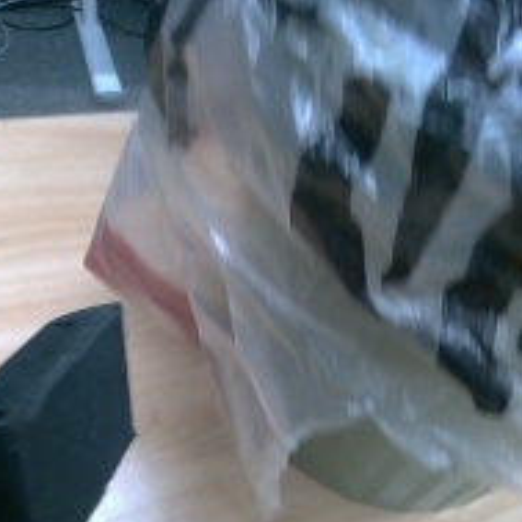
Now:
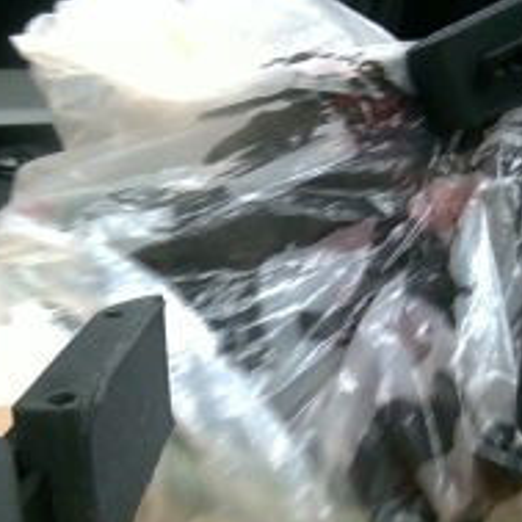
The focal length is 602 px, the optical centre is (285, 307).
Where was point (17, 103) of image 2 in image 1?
out of view
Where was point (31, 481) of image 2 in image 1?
on the gripper
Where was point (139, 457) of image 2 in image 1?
on the gripper
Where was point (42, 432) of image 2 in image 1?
on the gripper
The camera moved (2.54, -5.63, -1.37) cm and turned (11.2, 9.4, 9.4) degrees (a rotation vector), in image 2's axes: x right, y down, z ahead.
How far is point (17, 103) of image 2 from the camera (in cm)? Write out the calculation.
In image 1: out of view, so can't triangulate
Estimated depth: about 165.0 cm
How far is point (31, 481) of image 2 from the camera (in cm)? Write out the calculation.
In image 1: it moves with the camera, so can't triangulate
Estimated depth: about 6.6 cm
